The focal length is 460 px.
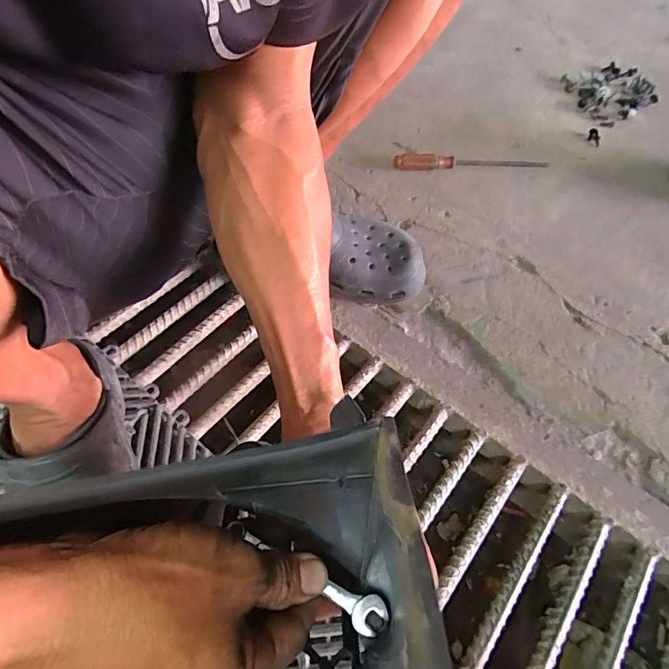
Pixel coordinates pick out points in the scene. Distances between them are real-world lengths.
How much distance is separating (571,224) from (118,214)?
0.58 meters

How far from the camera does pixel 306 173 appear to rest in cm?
31.9

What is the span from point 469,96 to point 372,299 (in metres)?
0.50

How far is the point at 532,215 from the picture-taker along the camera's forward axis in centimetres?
64.0

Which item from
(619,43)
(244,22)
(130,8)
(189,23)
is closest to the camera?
(130,8)

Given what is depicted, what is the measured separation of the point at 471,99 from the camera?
31.96 inches

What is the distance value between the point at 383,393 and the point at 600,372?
0.805ft

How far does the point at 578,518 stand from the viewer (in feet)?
1.56

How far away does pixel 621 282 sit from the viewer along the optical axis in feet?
1.88

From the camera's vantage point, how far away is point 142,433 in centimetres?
46.2

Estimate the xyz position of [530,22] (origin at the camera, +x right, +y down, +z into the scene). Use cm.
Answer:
(43.3, -68.7, 101.3)

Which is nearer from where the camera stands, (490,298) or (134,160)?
(134,160)

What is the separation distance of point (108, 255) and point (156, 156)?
3.05 inches

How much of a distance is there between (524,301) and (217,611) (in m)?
0.50

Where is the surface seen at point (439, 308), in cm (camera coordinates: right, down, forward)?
(13.2, -3.2, 57.5)

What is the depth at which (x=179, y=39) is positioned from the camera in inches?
8.00

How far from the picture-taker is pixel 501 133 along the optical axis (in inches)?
29.36

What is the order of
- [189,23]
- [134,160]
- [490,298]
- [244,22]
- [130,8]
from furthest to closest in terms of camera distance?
[490,298]
[134,160]
[244,22]
[189,23]
[130,8]

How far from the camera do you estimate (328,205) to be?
13.42 inches

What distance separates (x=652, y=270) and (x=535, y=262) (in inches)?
5.57

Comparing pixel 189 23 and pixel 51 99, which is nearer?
pixel 189 23

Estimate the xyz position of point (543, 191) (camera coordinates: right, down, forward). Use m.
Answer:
(0.303, -0.207, 0.667)

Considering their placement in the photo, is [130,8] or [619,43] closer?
[130,8]
